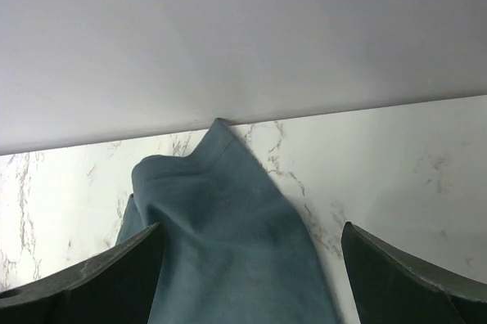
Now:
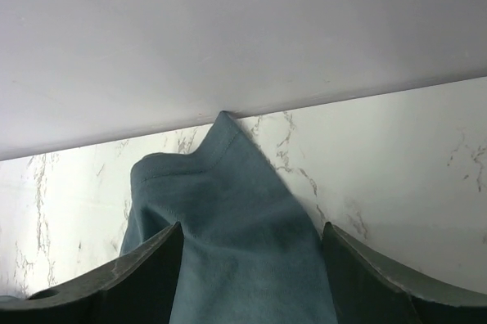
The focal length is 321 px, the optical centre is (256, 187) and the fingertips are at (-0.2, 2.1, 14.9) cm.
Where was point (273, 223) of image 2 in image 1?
[266, 220]
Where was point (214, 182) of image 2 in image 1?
[210, 182]
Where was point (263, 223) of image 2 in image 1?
[257, 220]
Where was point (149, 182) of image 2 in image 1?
[151, 182]
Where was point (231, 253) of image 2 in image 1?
[227, 247]
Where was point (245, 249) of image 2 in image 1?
[241, 243]
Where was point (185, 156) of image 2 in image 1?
[182, 159]
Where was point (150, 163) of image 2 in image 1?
[150, 164]
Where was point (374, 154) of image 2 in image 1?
[354, 160]
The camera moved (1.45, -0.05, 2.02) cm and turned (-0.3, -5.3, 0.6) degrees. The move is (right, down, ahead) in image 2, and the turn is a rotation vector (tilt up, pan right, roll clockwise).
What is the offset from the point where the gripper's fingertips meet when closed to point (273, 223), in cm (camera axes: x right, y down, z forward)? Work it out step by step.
Same point in image 1: (266, 220)
Lens distortion: small
With the camera's turn undone = (266, 220) rotated by (0.3, 5.3, -0.6) degrees = (296, 218)
Parallax in x = 296 - 273 = 23 px
Pixels from centre = 296 - 256 = 40 px
Depth = (focal length * move right - pixels from centre * move ahead) / parallax = (321 * 1.45 - 40 * 2.02) / 23 = (465.45 - 80.8) / 23 = 384.65 / 23 = 16.7 cm
Right of the camera = (x - centre x) * depth / focal length = (273 - 256) * 16.7 / 321 = 0.9 cm
Down from the camera = (y - centre y) * depth / focal length = (223 - 187) * 16.7 / 321 = 1.9 cm
From the fingertips = (right, down, depth) - fingertips = (0.9, 1.9, 16.7) - (-0.2, 2.1, 14.9) = (1.1, -0.2, 1.8) cm
Would closing now pinch that exact spot? maybe
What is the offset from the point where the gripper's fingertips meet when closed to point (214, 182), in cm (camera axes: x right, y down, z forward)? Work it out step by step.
Same point in image 1: (210, 182)
Lens distortion: small
With the camera's turn undone = (210, 182) rotated by (0.3, 5.3, -0.6) degrees = (240, 181)
Parallax in x = 240 - 214 = 26 px
Pixels from centre = 240 - 256 = -16 px
Depth = (focal length * move right - pixels from centre * move ahead) / parallax = (321 * 1.45 - (-16) * 2.02) / 26 = (465.45 - (-32.32)) / 26 = 497.77 / 26 = 19.1 cm
Right of the camera = (x - centre x) * depth / focal length = (214 - 256) * 19.1 / 321 = -2.5 cm
Down from the camera = (y - centre y) * depth / focal length = (182 - 187) * 19.1 / 321 = -0.3 cm
From the fingertips = (right, down, depth) - fingertips = (-2.5, -0.3, 19.1) - (-0.2, 2.1, 14.9) = (-2.3, -2.4, 4.2) cm
Would closing now pinch that exact spot? no
